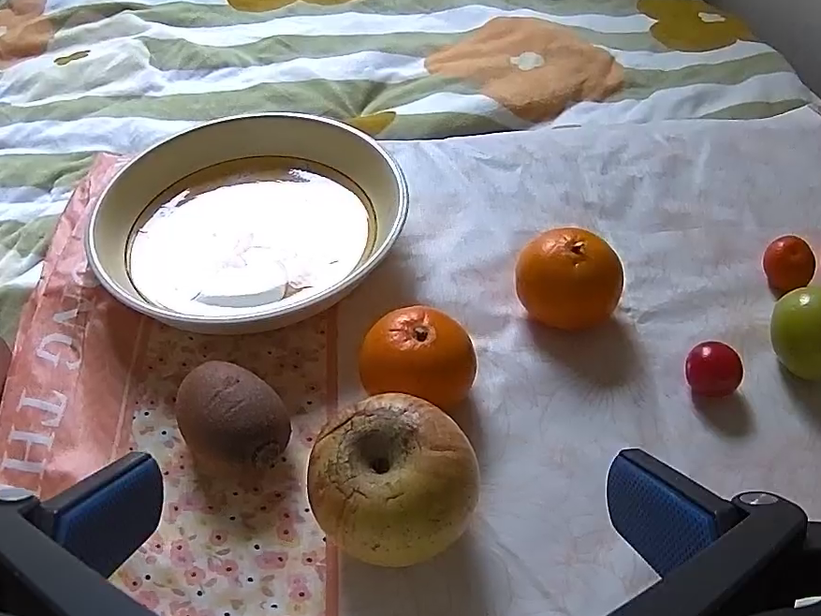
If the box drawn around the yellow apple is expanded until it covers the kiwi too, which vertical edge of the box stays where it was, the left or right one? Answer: Right.
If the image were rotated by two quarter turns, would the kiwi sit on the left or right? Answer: Right.
